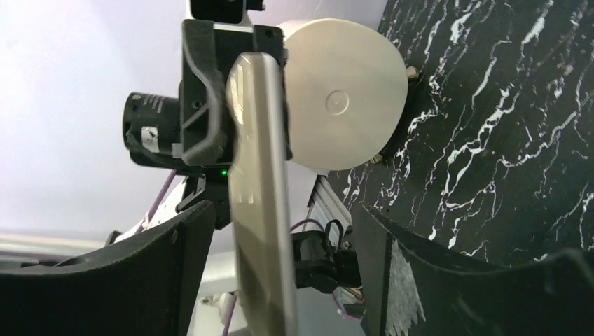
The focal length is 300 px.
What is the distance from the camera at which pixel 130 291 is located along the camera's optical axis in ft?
0.238

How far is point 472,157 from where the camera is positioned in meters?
0.371

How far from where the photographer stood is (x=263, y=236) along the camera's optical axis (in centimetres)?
12.3

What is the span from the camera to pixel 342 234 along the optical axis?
1.989 feet

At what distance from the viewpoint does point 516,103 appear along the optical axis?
332mm

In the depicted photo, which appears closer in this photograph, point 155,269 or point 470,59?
point 155,269

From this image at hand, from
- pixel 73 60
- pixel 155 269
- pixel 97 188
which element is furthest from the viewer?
pixel 97 188

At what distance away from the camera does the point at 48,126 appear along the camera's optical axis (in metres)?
0.612

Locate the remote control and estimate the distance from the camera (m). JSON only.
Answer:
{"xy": [261, 182], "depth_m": 0.125}

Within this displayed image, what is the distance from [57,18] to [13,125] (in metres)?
0.230

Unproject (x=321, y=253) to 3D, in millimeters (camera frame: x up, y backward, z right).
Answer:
(-126, -468, 37)

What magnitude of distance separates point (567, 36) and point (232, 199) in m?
0.364

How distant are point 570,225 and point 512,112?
133mm

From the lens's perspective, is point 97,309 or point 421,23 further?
point 421,23

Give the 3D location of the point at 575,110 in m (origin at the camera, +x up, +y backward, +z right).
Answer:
(0.055, -0.277, 0.255)

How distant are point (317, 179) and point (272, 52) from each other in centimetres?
61.7

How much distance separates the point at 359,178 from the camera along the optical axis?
616 mm

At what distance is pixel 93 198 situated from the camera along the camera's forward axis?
2.259 ft
